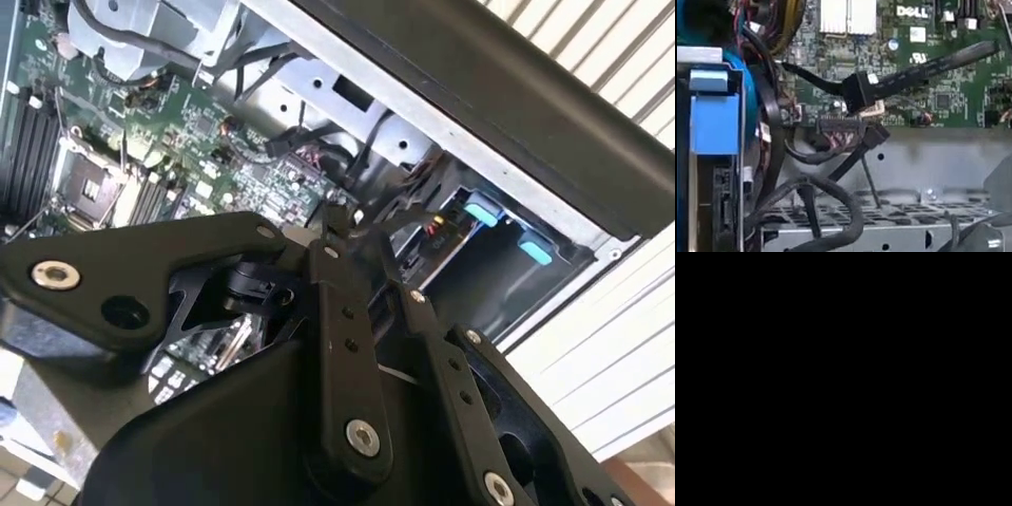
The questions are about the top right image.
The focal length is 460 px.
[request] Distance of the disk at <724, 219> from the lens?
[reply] 206mm
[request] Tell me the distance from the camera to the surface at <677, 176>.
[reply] 225mm
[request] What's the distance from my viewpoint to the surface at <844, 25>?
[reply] 350mm
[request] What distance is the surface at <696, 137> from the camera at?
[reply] 199mm
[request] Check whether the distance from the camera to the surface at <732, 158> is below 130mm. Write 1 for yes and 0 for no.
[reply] 0
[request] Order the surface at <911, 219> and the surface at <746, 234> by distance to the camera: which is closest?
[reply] the surface at <746, 234>
